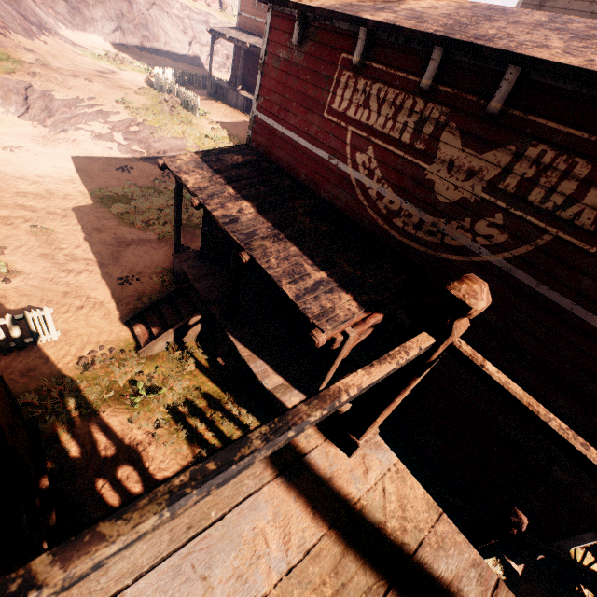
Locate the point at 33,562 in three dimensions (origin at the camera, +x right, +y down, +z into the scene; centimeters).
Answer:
(-38, 38, 43)

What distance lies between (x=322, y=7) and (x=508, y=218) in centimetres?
481

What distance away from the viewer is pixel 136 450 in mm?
5660

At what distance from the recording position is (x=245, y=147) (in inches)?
311

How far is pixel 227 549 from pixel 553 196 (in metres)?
4.81

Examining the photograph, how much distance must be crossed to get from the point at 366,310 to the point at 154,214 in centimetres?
1070

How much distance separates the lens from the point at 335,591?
123cm

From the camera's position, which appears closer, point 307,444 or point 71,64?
point 307,444

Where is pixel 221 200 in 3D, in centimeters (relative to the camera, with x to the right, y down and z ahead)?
(-156, -200, 605)

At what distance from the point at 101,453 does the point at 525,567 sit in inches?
339

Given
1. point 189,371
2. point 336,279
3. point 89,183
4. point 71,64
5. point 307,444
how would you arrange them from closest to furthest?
point 307,444, point 336,279, point 189,371, point 89,183, point 71,64

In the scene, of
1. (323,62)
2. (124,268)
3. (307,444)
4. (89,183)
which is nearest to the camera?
(307,444)

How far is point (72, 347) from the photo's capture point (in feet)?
22.5

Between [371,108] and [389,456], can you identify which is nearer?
[389,456]

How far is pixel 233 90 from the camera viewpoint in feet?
66.9

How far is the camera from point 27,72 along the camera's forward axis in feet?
51.9

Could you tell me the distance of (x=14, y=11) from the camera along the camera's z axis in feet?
60.8

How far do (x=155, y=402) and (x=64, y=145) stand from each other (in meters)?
14.1

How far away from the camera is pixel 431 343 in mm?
1121

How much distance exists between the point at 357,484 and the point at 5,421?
4155mm

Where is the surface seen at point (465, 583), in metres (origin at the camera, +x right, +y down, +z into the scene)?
(0.77, 1.32, 1.38)

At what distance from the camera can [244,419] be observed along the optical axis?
21.6 ft

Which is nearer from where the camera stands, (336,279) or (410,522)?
(410,522)
